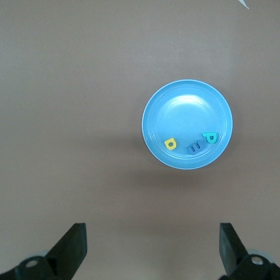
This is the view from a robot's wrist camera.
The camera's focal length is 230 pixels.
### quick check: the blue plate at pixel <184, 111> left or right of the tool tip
The blue plate at pixel <184, 111>? right.

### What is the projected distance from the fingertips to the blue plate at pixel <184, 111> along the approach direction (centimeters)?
Roughly 35 cm ahead of the tips.

